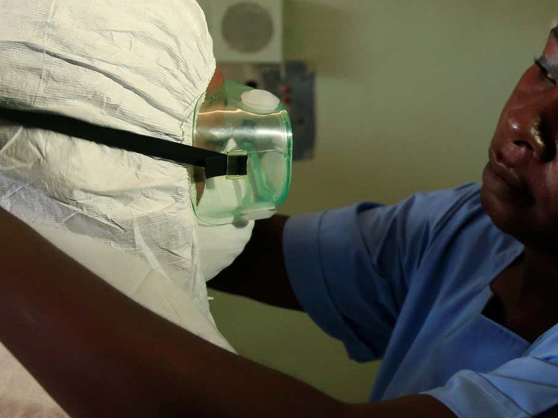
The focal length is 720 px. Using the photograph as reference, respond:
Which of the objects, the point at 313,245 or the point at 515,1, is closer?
the point at 313,245

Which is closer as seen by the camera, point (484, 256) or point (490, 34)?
point (484, 256)

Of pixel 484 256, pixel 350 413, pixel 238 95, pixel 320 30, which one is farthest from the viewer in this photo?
pixel 320 30

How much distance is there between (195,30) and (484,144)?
1004mm

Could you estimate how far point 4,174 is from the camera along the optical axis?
0.59 metres

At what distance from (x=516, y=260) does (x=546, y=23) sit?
76cm

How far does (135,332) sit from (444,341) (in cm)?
51

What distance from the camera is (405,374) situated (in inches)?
35.8

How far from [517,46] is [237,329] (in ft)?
2.74

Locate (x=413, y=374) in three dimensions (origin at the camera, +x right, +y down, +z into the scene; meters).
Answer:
(0.17, 0.20, 0.89)

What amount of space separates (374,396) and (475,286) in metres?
0.21

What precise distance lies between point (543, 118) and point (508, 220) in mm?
117

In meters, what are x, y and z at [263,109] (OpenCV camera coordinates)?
(-0.02, -0.11, 0.76)

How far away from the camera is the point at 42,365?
457 millimetres

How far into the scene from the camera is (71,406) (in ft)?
1.53

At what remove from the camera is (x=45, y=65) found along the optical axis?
57cm

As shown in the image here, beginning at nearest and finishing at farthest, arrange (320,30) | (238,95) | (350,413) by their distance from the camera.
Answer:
1. (350,413)
2. (238,95)
3. (320,30)

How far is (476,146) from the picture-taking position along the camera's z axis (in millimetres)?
1540

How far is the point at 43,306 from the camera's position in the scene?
457 millimetres

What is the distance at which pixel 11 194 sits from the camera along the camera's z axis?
604 millimetres

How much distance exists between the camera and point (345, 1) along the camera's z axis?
1.44 m

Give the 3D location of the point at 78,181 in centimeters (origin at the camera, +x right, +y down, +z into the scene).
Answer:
(-16, -2, 60)

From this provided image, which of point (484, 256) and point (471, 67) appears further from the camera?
point (471, 67)
